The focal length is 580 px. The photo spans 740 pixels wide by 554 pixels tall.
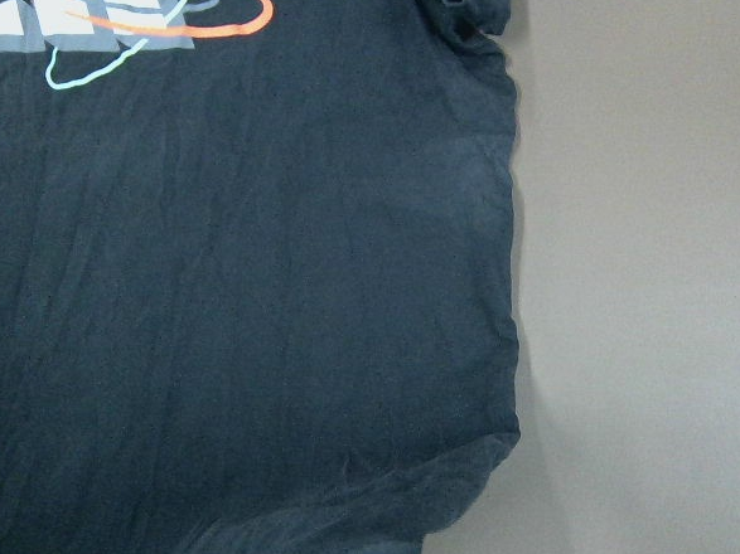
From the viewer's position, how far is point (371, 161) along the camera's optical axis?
0.34 m

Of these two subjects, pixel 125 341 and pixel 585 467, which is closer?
pixel 585 467

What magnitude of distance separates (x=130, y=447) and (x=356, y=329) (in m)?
0.13

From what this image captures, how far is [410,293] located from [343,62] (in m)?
0.15

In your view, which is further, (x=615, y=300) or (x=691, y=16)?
(x=691, y=16)

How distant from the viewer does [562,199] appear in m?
0.33

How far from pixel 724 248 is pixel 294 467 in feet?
0.84

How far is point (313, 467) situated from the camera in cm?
29.9

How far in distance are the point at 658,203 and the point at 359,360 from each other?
0.614 feet

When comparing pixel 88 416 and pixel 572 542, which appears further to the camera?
pixel 88 416

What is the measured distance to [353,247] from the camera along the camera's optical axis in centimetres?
32.8

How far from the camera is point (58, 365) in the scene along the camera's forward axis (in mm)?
320

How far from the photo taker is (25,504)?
29.6 cm

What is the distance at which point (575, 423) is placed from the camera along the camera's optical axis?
300mm

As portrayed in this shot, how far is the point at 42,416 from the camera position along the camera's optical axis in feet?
1.02

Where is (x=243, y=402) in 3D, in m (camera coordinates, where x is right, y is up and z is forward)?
(-0.067, -0.066, 0.307)

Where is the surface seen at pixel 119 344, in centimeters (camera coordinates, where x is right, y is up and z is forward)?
(-14.0, -3.8, 32.3)

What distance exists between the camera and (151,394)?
314 mm

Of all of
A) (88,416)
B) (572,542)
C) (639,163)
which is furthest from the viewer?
(639,163)

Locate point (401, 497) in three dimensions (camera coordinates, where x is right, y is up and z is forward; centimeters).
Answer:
(1.6, -11.1, 29.1)

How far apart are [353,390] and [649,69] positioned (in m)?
0.26

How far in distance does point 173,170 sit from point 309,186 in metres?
0.09

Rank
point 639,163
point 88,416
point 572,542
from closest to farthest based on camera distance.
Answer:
point 572,542 < point 88,416 < point 639,163
